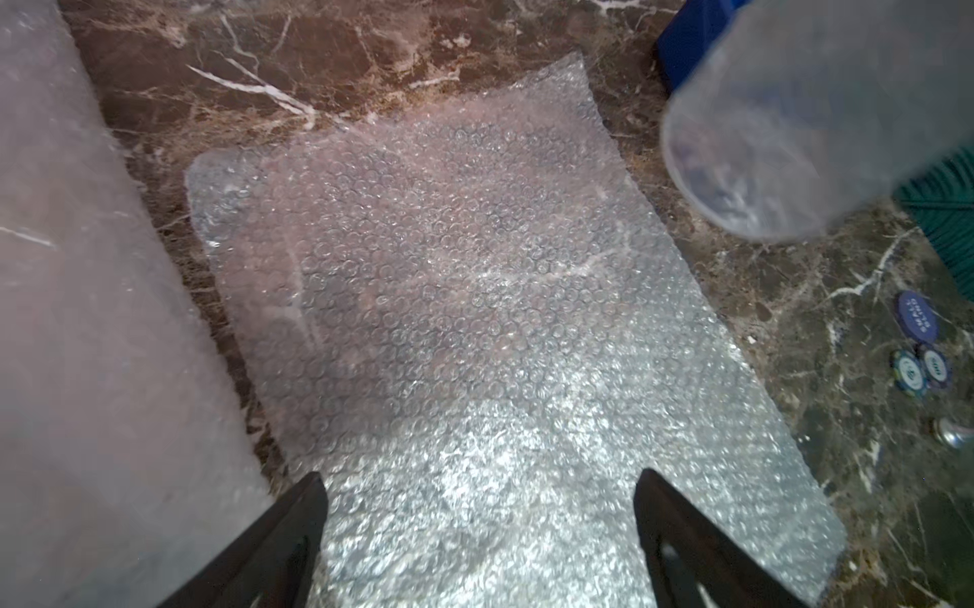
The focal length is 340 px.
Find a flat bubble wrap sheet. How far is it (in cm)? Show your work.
Position in the image: (473, 316)
Edges: (286, 461), (709, 304)
Span in pixels = sqrt((709 - 286)^2 + (461 - 304)^2) = 451 px
Physical span ≈ 30.9 cm
Depth = focal length * physical span / span in pixels = 340 * 30.9 / 451 = 23.3 cm
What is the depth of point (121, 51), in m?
0.210
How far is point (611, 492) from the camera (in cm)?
21.5
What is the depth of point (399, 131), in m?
0.245
